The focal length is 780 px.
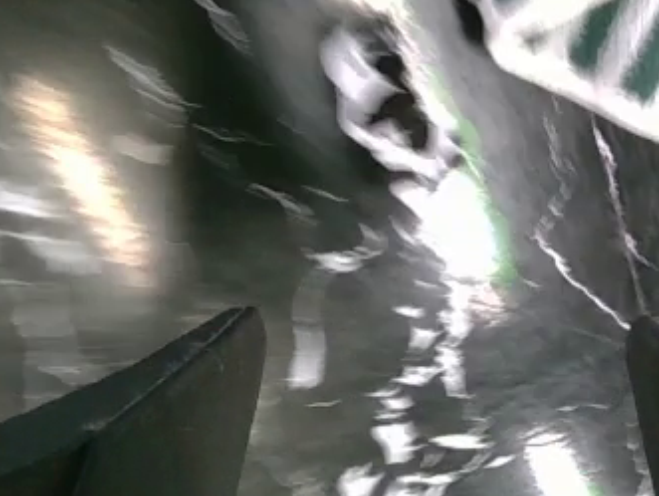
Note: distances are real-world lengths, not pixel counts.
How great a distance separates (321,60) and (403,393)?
0.098 meters

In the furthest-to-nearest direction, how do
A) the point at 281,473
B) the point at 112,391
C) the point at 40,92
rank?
the point at 281,473, the point at 40,92, the point at 112,391

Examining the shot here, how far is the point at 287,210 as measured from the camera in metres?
0.204

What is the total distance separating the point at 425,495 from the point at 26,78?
0.526 feet

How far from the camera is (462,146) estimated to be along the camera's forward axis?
203 millimetres

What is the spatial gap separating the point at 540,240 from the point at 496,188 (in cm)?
2.1

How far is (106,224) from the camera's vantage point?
201mm

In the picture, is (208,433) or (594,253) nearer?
(208,433)

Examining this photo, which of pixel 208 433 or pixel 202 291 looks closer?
pixel 208 433

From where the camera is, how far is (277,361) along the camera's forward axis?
21.9 cm

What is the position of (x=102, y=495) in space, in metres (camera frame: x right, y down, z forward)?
(-0.024, 0.027, 0.089)

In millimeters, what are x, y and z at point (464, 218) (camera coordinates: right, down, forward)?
(37, -8, 210)

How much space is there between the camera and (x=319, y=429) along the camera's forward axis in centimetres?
22.8

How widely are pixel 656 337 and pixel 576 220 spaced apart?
0.092 metres

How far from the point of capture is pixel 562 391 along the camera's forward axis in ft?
0.766

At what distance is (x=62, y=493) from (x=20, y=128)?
12.9 cm

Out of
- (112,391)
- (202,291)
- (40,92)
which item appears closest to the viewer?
(112,391)

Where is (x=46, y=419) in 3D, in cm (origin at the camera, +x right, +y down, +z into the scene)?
(-3.3, 2.0, 9.8)

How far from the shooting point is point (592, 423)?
0.239 meters

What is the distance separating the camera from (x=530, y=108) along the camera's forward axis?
0.201m

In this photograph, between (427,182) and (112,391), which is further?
(427,182)

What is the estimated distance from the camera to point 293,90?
194mm
